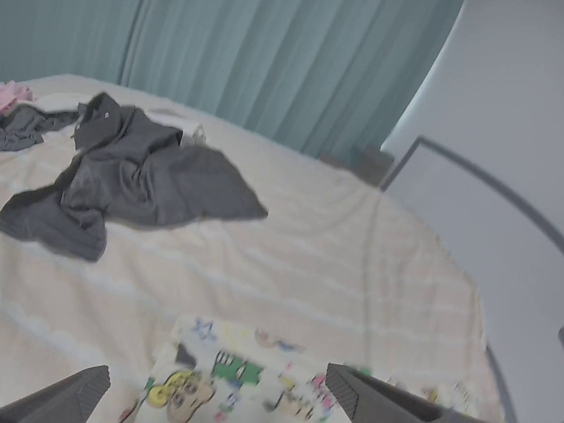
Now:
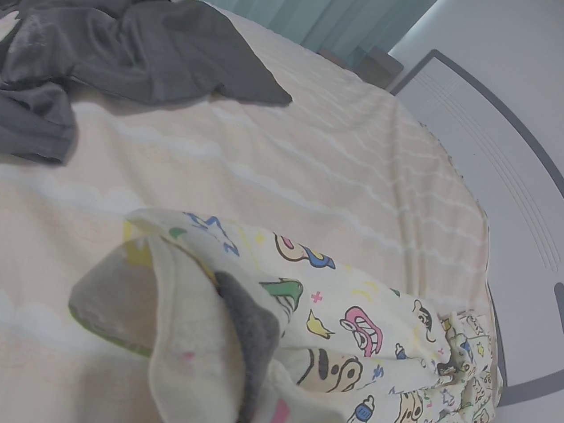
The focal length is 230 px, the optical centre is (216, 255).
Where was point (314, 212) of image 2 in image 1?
[266, 302]
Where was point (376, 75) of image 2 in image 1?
[369, 170]
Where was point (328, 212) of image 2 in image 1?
[280, 302]
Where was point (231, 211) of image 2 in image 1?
[196, 300]
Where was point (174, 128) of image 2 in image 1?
[168, 243]
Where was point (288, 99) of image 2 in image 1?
[265, 213]
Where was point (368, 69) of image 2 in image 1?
[362, 165]
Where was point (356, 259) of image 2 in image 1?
[302, 338]
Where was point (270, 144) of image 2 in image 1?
[238, 252]
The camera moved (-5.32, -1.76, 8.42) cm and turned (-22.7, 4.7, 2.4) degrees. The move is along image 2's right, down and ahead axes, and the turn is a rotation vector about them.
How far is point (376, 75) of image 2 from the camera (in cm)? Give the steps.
In image 1: (369, 170)
Lens distortion: too large to triangulate
Depth: about 92.5 cm
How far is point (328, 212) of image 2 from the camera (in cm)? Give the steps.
In image 1: (280, 302)
Lens distortion: too large to triangulate
Depth: about 21.5 cm
